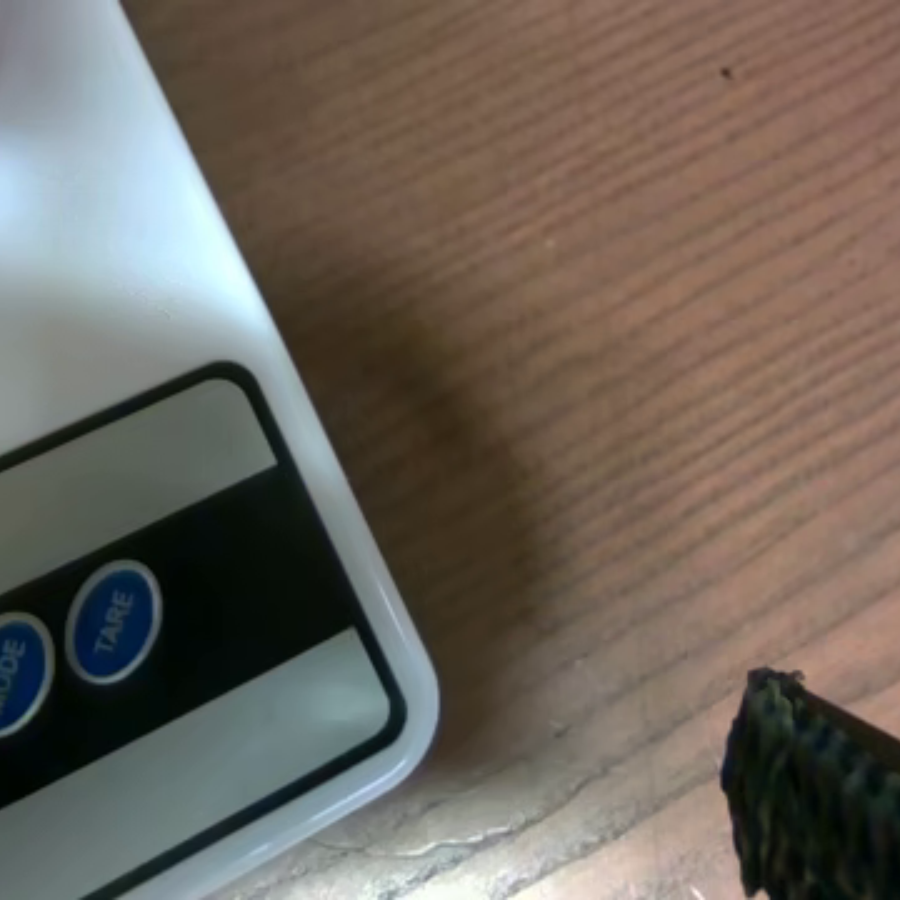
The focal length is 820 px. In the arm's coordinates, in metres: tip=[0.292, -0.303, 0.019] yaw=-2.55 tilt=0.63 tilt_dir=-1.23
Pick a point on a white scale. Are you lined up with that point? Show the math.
White scale: at (16, 508)
Where the gripper would land if lowered vertically: (329, 720)
Offset right in the picture: about -0.040 m
Offset up in the picture: about 0.025 m
Picture right, in the arm's axes = (cos(yaw), sin(yaw)) = (cos(-2.55), sin(-2.55)) = (-0.830, -0.558)
Picture up, in the arm's axes = (-sin(yaw), cos(yaw)) = (0.558, -0.830)
Move = offset right * picture right + offset up * picture up = -0.040 * (-0.830, -0.558) + 0.025 * (0.558, -0.830) = (0.047, 0.002) m
Goal = tip + move = (0.292, -0.303) + (0.047, 0.002) = (0.339, -0.301) m
Distance to move = sqrt(0.047^2 + 0.002^2) = 0.047 m
Lined up (within 0.02 m)? 0.047 >= 0.02, so no
